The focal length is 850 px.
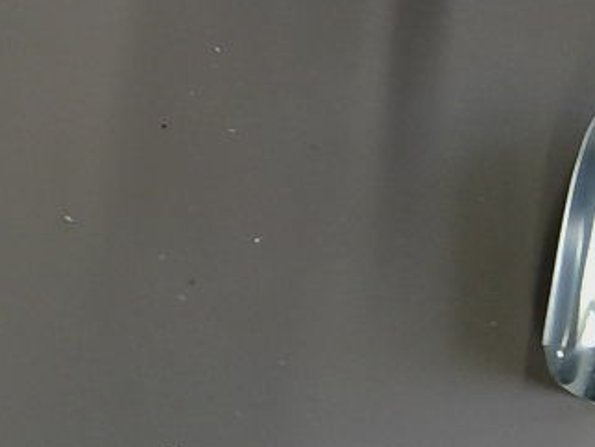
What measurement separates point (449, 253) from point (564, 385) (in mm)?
72

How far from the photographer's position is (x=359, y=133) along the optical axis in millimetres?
389

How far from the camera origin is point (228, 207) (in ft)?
1.26

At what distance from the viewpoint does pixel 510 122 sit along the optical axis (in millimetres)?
390

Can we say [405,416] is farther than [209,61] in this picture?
No

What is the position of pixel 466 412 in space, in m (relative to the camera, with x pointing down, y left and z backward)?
(0.081, -0.072, -0.370)

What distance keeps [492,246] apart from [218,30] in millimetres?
159

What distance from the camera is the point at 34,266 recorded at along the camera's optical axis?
38.0 centimetres

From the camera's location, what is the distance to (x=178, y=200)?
38.4cm

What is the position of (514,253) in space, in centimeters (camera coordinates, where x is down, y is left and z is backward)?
(1.3, -9.5, -38.1)

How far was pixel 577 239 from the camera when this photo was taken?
35.2 cm

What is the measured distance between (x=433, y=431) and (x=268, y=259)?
0.10m

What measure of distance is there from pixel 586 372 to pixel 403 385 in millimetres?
75

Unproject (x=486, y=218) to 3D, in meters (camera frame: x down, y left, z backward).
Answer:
(-0.002, -0.084, -0.383)

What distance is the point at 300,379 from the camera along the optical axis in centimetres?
37.2

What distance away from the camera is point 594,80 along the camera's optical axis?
393 millimetres

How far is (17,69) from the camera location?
394 mm

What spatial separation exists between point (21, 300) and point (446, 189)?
196 mm

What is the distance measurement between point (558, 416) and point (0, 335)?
0.24 meters
